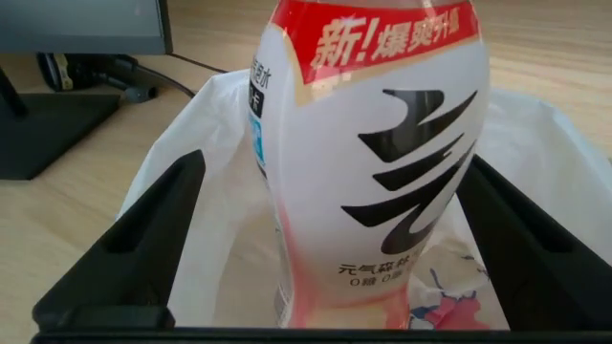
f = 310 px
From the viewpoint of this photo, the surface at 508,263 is 8.6 centimeters away.
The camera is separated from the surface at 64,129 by 35.9 centimeters.
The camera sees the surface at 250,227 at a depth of 20.1 centimeters.
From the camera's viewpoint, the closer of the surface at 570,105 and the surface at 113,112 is the surface at 570,105.
